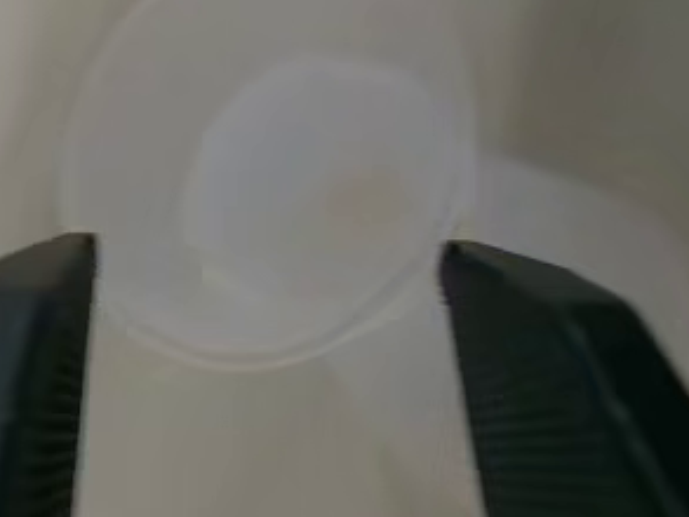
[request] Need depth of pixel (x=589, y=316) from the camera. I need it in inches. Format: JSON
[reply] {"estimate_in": 3.1}
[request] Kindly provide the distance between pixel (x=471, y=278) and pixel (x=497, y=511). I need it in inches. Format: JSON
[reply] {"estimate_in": 0.9}
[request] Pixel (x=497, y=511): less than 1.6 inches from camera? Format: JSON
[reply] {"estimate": false}
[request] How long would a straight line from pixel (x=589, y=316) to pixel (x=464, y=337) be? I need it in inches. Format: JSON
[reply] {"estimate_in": 1.0}
